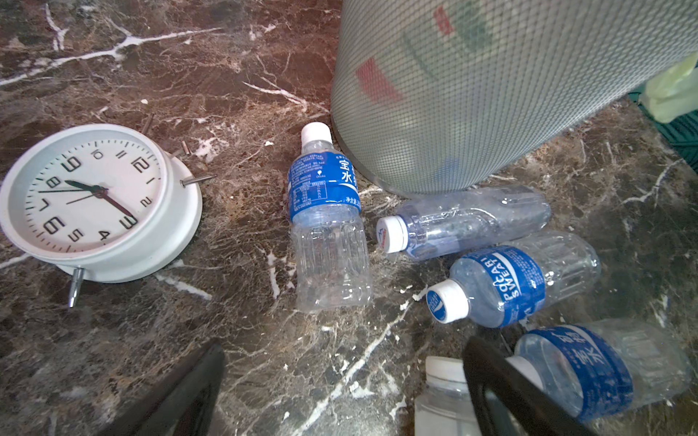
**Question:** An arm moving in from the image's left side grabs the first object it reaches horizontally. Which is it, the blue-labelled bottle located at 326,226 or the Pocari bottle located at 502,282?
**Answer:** the blue-labelled bottle

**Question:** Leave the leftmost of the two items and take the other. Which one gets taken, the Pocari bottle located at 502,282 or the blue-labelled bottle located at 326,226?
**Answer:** the Pocari bottle

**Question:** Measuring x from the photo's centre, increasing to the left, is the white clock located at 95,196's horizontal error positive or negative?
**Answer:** positive

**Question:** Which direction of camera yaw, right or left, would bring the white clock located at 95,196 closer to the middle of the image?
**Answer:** left

